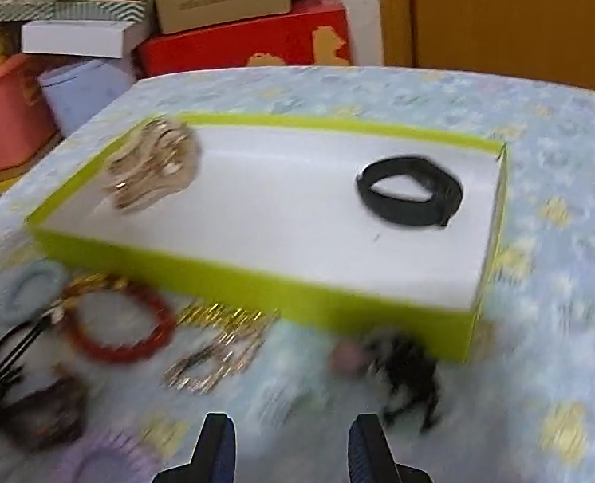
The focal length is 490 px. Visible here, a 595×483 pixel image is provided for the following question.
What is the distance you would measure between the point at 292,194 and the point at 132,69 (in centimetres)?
69.0

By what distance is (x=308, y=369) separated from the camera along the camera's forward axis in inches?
8.38

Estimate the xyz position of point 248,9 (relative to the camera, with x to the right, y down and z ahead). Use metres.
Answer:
(-0.087, -0.433, 0.836)

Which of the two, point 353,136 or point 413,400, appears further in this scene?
point 353,136

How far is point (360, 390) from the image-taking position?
20.0cm

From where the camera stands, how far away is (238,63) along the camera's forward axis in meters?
0.892

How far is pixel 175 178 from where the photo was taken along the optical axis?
336 mm

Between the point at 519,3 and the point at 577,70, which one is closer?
the point at 519,3

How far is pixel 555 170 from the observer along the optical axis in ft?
1.032

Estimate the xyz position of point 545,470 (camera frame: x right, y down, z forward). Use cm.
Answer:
(9.8, 8.6, 15.8)

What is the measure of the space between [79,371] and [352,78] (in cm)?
37.4

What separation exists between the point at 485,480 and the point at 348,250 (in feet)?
0.472

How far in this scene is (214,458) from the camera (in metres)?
0.093

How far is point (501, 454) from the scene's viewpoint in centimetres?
16.7

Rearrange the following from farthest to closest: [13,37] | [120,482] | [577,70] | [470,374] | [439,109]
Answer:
1. [577,70]
2. [13,37]
3. [439,109]
4. [470,374]
5. [120,482]

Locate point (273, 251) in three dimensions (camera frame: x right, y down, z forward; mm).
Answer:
(-13, 6, 276)

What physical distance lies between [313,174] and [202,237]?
3.51 inches

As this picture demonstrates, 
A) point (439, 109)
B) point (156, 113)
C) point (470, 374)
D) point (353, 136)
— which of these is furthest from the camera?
point (156, 113)

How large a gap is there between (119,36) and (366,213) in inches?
26.40

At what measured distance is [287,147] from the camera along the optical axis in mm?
355

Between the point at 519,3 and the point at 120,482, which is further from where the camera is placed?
the point at 519,3

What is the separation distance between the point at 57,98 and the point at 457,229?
0.815m

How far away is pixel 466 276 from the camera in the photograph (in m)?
0.243
